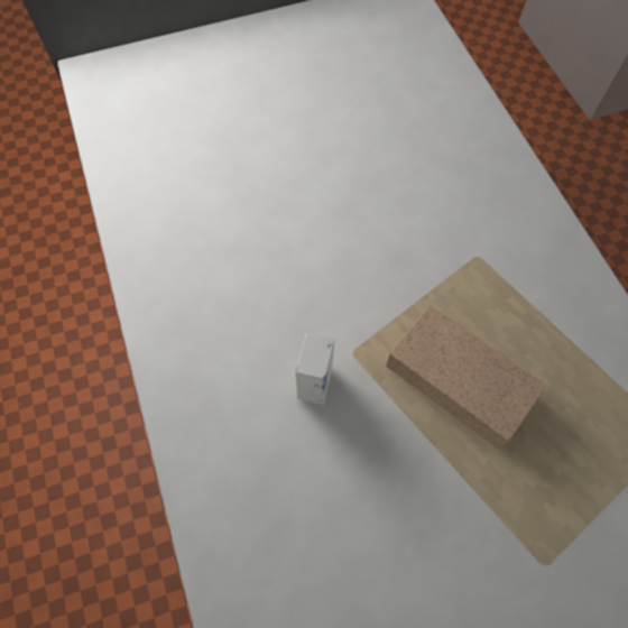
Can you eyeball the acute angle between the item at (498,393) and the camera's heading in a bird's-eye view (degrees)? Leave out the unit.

51

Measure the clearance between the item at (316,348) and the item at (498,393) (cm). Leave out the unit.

7.4

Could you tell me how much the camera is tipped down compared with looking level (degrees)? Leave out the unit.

64

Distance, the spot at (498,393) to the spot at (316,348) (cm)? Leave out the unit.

24.1

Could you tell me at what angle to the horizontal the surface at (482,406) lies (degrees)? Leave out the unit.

0

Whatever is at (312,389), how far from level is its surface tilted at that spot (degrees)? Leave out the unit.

90

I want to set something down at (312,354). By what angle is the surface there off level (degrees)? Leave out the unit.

0

